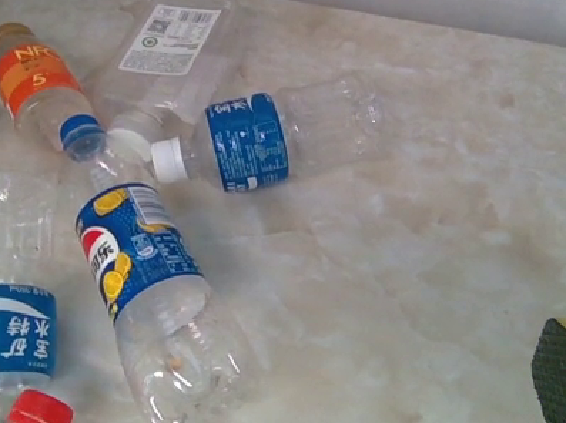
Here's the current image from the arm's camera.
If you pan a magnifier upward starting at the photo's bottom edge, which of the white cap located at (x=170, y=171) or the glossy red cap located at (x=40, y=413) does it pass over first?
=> The glossy red cap.
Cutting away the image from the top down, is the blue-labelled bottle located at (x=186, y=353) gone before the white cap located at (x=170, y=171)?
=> No.
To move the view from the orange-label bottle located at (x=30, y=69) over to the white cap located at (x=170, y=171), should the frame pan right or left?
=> Right.
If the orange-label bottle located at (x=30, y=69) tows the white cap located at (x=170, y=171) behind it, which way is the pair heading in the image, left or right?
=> Left.
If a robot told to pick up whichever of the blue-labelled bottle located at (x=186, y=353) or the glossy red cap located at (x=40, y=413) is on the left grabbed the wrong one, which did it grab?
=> The blue-labelled bottle.
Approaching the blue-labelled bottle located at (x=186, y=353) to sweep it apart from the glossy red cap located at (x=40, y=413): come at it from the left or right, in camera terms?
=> Left.
